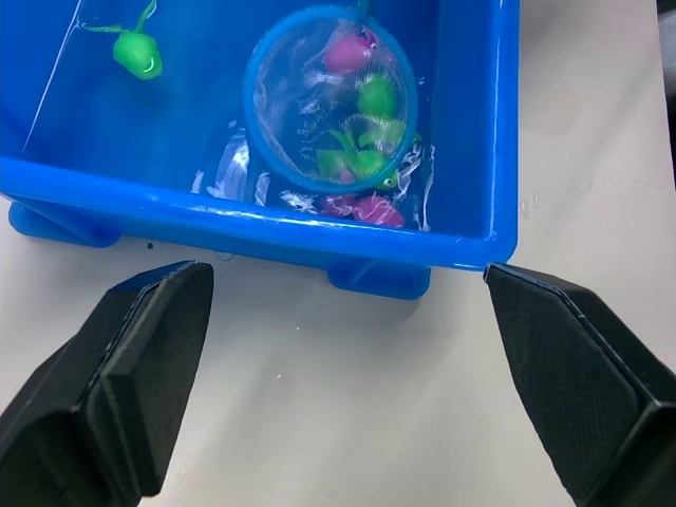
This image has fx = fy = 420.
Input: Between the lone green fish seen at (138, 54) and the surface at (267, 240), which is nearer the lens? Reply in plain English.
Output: Of the surface at (267, 240) and the lone green fish seen at (138, 54), the one in front from the camera's view is the surface at (267, 240).
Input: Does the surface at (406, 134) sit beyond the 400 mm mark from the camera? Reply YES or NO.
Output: NO
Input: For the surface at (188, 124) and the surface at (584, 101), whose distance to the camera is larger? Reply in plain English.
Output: Seen from the camera, of the surface at (188, 124) and the surface at (584, 101) the further one is the surface at (584, 101).
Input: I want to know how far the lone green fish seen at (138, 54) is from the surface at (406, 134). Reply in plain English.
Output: The estimated distance from the surface at (406, 134) to the lone green fish seen at (138, 54) is 117 mm.
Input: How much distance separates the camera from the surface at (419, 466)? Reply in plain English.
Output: The range from the camera to the surface at (419, 466) is 162 mm.
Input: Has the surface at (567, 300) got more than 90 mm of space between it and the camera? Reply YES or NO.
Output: NO
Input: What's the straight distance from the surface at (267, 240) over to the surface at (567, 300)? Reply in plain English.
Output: The Euclidean distance from the surface at (267, 240) to the surface at (567, 300) measures 74 mm.
